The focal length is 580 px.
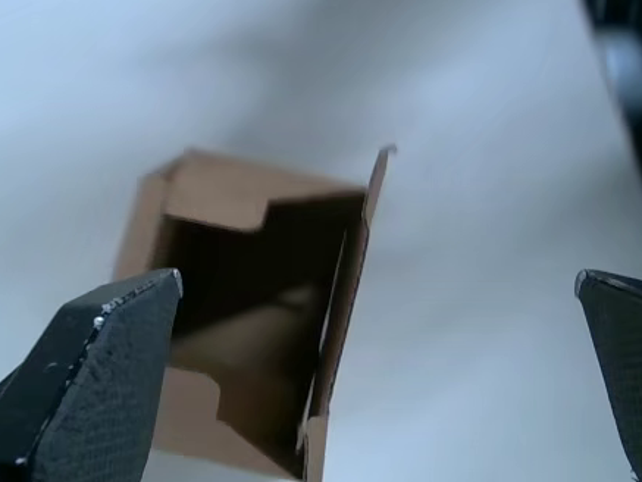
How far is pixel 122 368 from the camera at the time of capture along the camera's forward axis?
0.075 metres

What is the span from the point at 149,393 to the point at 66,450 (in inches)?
0.93

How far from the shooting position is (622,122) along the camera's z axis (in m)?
0.305

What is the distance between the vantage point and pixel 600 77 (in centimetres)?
30.9

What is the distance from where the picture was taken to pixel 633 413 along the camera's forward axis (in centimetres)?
8.2

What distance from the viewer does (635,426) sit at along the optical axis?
8.2 cm

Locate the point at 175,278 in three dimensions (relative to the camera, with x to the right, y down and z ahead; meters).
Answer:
(-0.025, 0.006, 0.098)

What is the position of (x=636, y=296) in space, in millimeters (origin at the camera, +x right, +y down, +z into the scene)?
(45, 8, 81)

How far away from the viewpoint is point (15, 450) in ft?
0.184

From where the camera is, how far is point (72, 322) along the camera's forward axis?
72 mm

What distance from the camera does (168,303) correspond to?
0.309ft

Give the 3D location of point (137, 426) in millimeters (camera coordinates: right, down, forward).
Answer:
(-25, 26, 79)

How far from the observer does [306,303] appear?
8.75 inches
